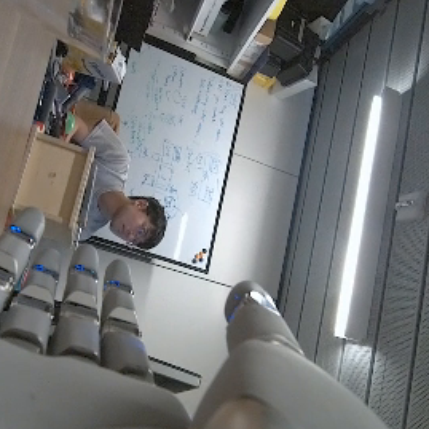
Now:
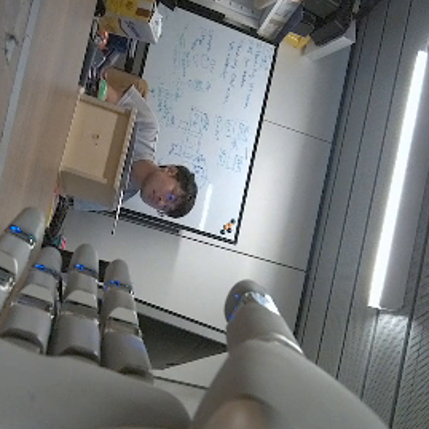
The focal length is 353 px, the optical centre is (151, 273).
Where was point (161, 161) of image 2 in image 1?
[133, 192]
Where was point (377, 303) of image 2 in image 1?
[343, 333]
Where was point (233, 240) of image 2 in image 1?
[205, 269]
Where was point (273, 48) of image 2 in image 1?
[241, 87]
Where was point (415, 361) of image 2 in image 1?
[380, 389]
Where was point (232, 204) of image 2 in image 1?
[203, 234]
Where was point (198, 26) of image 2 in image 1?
[170, 63]
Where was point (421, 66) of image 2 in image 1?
[377, 109]
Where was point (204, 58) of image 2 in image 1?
[177, 94]
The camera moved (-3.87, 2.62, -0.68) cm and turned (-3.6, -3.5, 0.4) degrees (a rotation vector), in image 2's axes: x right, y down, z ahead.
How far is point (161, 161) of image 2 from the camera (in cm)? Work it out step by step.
Match in image 1: (133, 192)
Lens distortion: small, but non-square pixels can throw off triangulation
Depth ≈ 203.4 cm
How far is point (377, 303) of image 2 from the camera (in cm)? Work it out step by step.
Match in image 1: (343, 333)
Lens distortion: small
With the camera's turn undone = (343, 333) rotated by (3.6, 3.5, -0.4) degrees = (370, 311)
Shift in y = 311 − 303 = 8 px, too small to triangulate
Depth ≈ 169.9 cm
